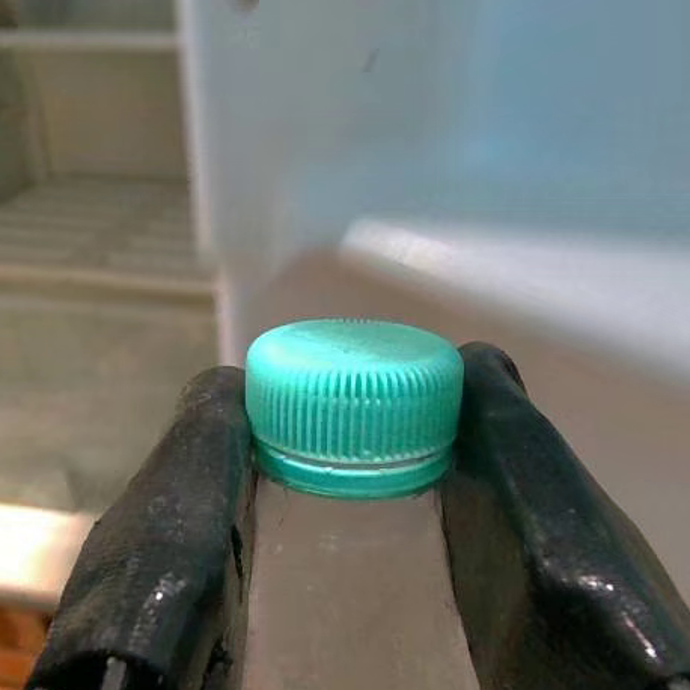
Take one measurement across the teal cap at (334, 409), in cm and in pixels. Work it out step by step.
Real size ≈ 2.7 cm
Endpoints: (247, 409), (458, 409)
Size in pixels = 458 − 247 = 211 px
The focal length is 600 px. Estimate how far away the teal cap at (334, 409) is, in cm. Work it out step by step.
Distance from the camera = focal length × real size / size in pixels = 600 × 2.7 / 211 = 7.7 cm
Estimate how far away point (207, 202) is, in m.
0.128
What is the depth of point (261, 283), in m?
0.134
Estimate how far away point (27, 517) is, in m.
0.562
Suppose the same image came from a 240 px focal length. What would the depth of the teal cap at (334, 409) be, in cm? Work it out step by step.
Distance from the camera = focal length × real size / size in pixels = 240 × 2.7 / 211 = 3.1 cm
